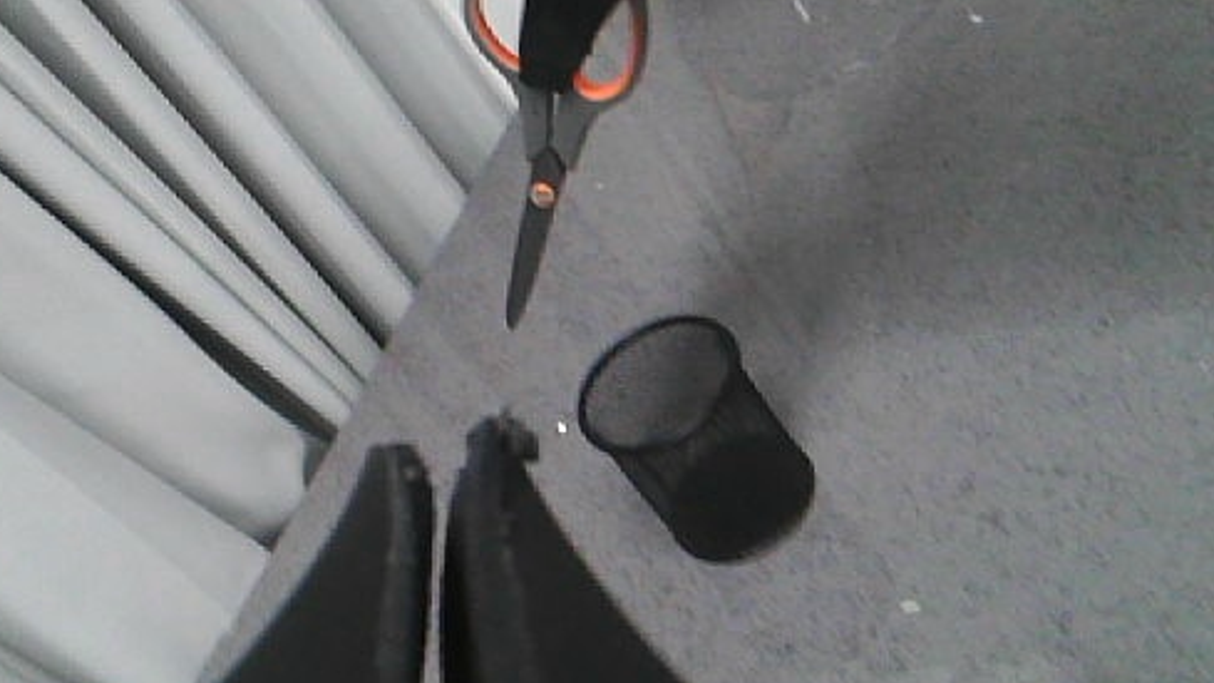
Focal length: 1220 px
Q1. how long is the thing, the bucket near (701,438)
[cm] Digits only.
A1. 12.5

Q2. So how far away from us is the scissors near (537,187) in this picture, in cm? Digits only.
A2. 55.2

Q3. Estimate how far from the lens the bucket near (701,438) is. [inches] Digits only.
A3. 22.6

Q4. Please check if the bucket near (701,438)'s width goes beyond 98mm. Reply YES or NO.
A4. NO

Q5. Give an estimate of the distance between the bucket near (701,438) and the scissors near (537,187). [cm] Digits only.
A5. 14.3

